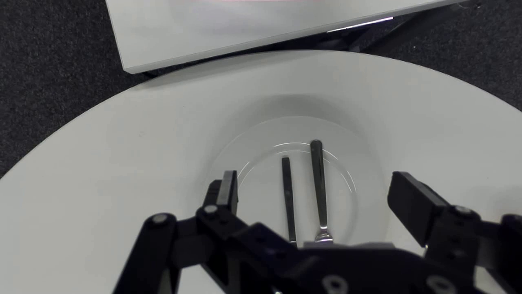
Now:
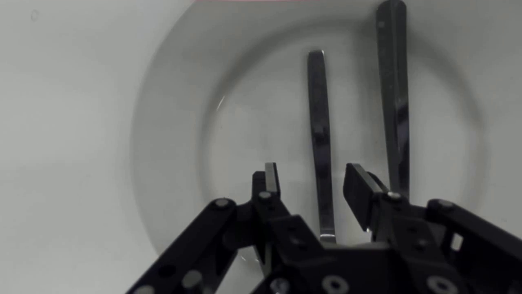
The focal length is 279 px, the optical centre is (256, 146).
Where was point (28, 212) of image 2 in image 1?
[127, 240]
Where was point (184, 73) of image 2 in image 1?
[225, 168]
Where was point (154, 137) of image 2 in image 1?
hidden
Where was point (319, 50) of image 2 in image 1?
[288, 157]
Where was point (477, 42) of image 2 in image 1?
[351, 157]
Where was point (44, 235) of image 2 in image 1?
hidden
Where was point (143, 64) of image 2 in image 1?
[200, 160]
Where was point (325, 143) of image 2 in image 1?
[291, 199]
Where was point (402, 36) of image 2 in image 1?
[321, 155]
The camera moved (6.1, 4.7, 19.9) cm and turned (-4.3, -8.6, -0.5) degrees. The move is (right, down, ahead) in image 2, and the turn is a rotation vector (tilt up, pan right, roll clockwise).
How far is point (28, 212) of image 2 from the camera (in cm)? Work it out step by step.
Match in image 1: (127, 240)
Lens distortion: small
With the camera's turn undone = (127, 240) rotated by (4.3, 8.6, 0.5) degrees = (176, 212)
Disparity in x = 176 - 28 = 148 px
Pixels from centre = 176 - 256 = -80 px
Depth = (focal length * move right - pixels from centre * move ahead) / disparity = (279 * 6.1 - (-80) * 19.9) / 148 = (1701.9 - (-1592)) / 148 = 3293.9 / 148 = 22.3 cm
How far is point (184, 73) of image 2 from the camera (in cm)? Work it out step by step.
Match in image 1: (225, 168)
Lens distortion: small
With the camera's turn undone = (225, 168) rotated by (4.3, 8.6, 0.5) degrees = (267, 147)
Disparity in x = 267 - 184 = 83 px
Pixels from centre = 267 - 256 = 11 px
Depth = (focal length * move right - pixels from centre * move ahead) / disparity = (279 * 6.1 - 11 * 19.9) / 83 = (1701.9 - 218.9) / 83 = 1483 / 83 = 17.9 cm
